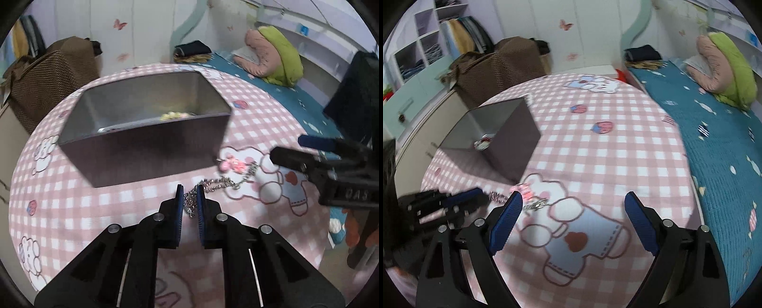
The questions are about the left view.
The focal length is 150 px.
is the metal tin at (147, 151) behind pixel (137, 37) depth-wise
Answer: No.
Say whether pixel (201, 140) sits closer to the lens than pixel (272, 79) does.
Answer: Yes.
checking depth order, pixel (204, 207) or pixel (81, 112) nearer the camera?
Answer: Pixel (204, 207).
